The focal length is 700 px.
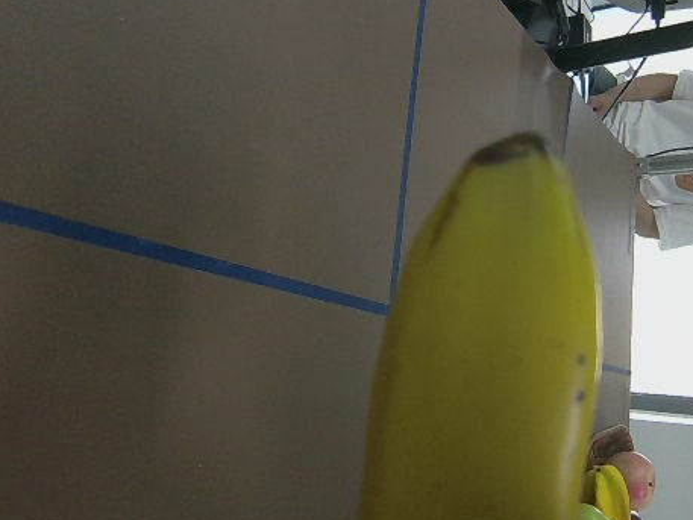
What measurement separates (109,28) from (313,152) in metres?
0.182

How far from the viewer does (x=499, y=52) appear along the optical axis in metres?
0.806

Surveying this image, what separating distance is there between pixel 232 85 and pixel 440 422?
40.9cm

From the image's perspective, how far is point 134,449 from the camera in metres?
0.410

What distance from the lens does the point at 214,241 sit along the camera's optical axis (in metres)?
0.459

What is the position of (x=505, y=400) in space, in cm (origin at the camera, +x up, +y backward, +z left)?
(-2.0, -9.8, -2.2)

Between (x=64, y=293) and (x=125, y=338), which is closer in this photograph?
(x=64, y=293)

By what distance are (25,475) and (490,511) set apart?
12.95 inches

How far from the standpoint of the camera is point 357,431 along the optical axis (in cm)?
58.0

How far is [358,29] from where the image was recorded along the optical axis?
58.5cm

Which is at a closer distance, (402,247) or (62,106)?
(62,106)

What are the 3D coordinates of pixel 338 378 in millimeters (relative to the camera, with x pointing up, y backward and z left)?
(-94, -562, 6)

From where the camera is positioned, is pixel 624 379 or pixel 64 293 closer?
pixel 64 293

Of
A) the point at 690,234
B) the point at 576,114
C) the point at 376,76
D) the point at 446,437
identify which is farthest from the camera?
the point at 690,234

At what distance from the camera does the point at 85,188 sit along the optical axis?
38.7 cm

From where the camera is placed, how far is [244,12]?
18.96 inches

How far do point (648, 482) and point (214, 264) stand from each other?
2.742ft

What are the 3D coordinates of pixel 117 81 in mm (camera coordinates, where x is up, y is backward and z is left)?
(101, -403, 129)

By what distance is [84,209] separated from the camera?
15.19 inches

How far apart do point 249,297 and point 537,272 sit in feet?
1.276

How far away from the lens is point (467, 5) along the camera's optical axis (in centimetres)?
74.4

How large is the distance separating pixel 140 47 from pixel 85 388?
19.6 cm

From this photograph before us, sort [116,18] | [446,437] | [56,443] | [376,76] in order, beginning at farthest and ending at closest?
[376,76] > [116,18] > [56,443] > [446,437]
